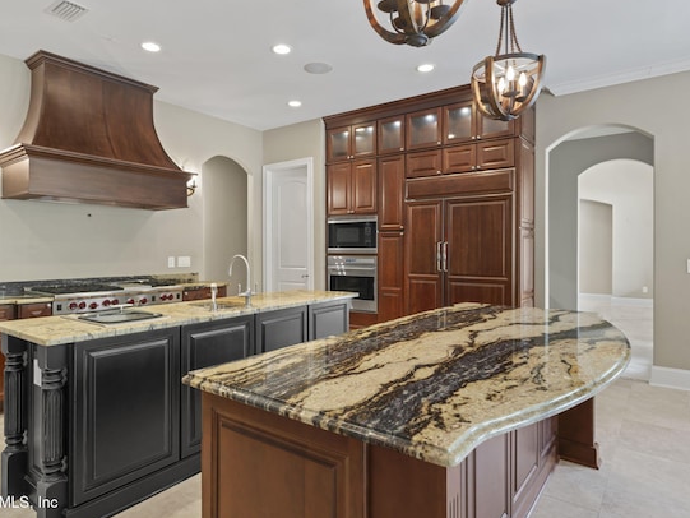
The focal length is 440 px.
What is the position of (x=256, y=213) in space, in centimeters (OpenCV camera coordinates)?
(-126, -65, 626)

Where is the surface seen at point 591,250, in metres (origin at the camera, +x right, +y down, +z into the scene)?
(6.34, -0.22, 11.73)

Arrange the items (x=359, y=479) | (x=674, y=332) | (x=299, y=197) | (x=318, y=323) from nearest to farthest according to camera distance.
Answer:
(x=359, y=479)
(x=318, y=323)
(x=674, y=332)
(x=299, y=197)

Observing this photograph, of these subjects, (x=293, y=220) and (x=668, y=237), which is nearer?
(x=668, y=237)

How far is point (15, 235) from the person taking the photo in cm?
382

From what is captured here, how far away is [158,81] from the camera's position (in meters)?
4.38

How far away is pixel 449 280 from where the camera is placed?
486 centimetres

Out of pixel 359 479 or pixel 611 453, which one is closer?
pixel 359 479

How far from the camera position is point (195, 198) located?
5355mm

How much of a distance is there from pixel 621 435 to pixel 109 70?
5.20 meters

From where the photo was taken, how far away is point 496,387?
1.31 metres

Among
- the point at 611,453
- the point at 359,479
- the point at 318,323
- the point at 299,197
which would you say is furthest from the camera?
the point at 299,197

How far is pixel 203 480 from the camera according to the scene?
1.44m

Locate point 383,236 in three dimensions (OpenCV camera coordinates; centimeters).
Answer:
(45, -27, 534)

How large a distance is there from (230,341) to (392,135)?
3484mm

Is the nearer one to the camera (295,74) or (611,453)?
(611,453)

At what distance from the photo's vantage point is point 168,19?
324 centimetres

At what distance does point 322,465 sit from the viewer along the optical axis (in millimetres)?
1158

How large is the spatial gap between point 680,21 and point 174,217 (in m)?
5.00

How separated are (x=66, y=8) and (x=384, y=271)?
3.88 meters

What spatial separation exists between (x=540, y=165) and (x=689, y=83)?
53.4 inches

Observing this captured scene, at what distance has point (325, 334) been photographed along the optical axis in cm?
364

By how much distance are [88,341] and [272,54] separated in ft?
9.62
